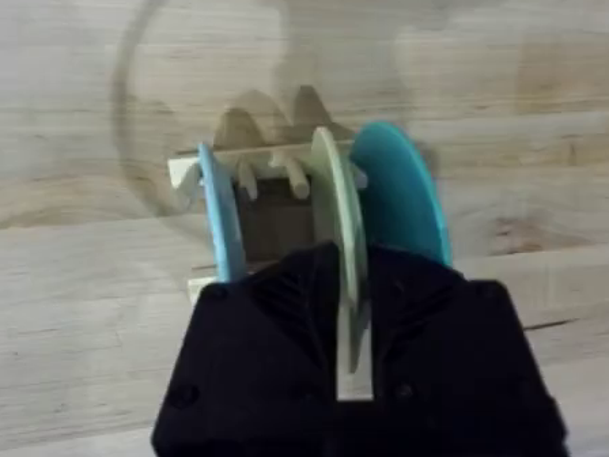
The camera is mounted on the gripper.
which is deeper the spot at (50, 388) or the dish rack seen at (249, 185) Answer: The spot at (50, 388).
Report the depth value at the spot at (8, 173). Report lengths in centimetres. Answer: 26.9 cm.
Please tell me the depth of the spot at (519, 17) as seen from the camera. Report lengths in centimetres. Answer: 27.1 cm.
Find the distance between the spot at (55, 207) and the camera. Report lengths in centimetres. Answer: 27.7 cm.
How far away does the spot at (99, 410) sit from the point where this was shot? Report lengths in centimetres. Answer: 31.7 cm.
